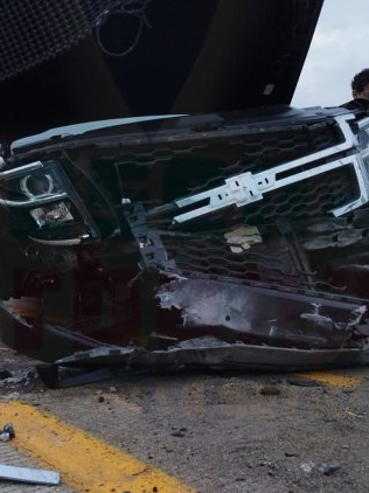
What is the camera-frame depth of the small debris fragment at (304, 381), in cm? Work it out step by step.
Edges: (286, 380), (321, 384)
Actual size across the line of sight ≈ 17.4 cm
Size in the image = √((321 - 286)² + (384 - 380)²) = 35 px
Focal length ≈ 570 px
Distance = focal length · actual size / size in the image = 570 · 17.4 / 35 = 283.4 cm
